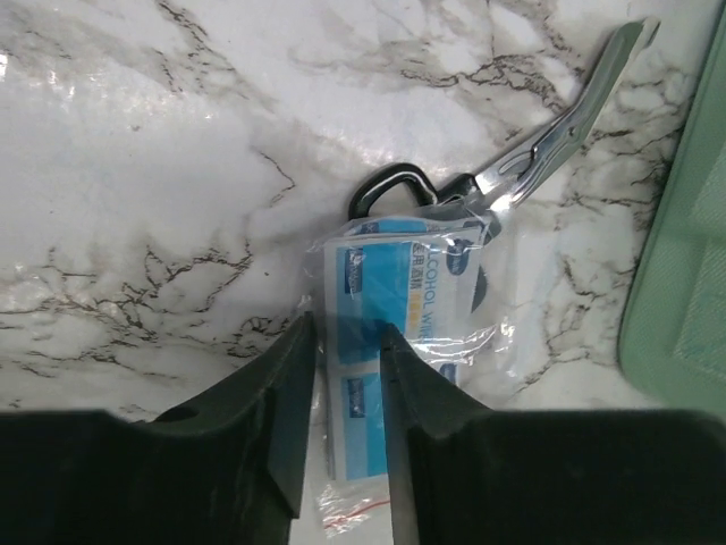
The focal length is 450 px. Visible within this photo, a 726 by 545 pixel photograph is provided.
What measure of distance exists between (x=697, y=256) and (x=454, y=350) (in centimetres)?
10.3

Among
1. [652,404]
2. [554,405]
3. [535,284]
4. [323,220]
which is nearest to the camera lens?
[323,220]

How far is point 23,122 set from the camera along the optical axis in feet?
0.37

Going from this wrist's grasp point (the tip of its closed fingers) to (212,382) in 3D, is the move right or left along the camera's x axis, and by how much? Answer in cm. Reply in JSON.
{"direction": "left", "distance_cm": 4.5}

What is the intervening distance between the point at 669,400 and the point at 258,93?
20.4 centimetres

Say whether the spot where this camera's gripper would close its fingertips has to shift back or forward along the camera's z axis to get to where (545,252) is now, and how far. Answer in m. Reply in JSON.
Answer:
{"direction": "forward", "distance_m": 0.032}

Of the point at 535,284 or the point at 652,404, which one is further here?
the point at 652,404

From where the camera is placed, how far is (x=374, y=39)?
0.455 feet

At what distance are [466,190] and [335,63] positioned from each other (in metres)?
0.06

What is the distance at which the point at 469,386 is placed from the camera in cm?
18.5

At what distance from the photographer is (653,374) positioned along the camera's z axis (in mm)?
189

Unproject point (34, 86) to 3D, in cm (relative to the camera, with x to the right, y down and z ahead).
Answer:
(-8.5, -4.9, 11.3)

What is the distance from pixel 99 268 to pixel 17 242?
21 mm

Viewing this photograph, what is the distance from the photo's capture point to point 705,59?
18.5 centimetres

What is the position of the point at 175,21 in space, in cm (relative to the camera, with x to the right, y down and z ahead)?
(-5.2, -7.0, 12.0)

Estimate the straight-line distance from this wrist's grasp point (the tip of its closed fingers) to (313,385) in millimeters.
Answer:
26

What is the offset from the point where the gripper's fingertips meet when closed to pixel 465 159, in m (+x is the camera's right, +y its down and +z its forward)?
(0.042, -0.061, 0.010)

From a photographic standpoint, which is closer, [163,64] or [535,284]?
[163,64]

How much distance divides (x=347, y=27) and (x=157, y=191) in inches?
2.98

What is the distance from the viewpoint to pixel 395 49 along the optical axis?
141 mm

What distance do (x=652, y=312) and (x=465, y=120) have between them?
0.12 meters

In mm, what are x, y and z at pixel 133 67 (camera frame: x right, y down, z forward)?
(-63, -57, 119)

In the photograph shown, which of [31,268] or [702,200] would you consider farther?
[702,200]

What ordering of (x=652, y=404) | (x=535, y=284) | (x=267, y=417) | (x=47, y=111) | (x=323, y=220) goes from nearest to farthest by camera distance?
(x=267, y=417) → (x=47, y=111) → (x=323, y=220) → (x=535, y=284) → (x=652, y=404)

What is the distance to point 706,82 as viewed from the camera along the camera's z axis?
178 mm

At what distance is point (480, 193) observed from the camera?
0.533ft

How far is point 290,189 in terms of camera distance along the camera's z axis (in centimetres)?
14.1
